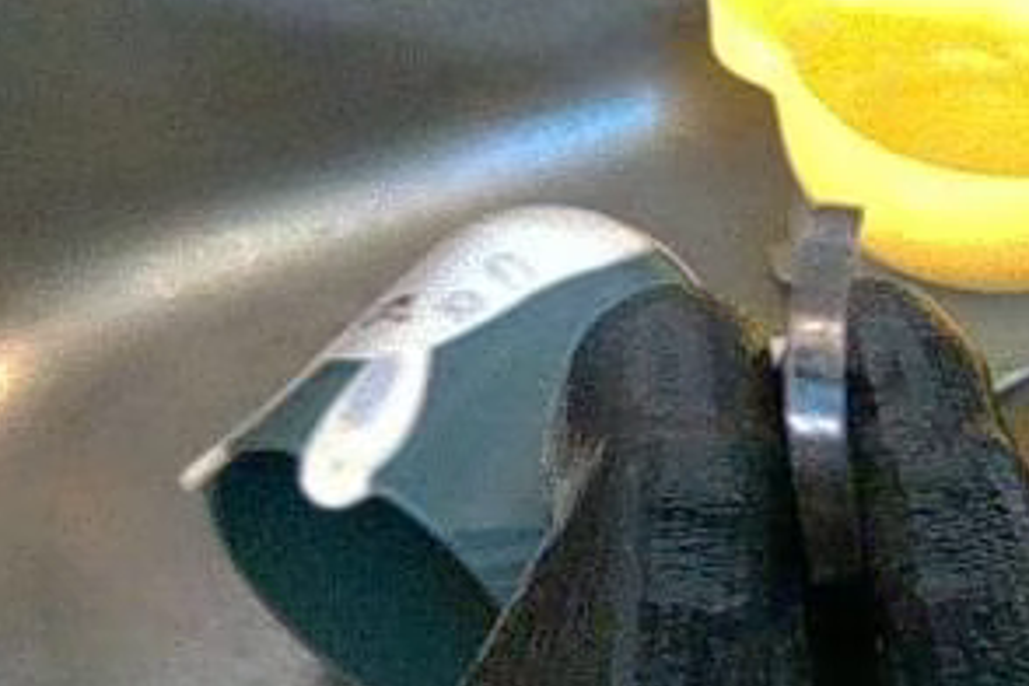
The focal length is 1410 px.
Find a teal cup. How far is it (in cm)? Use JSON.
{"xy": [407, 463], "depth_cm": 25.4}
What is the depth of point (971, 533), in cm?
6.9
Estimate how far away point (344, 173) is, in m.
0.371
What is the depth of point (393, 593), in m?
0.298
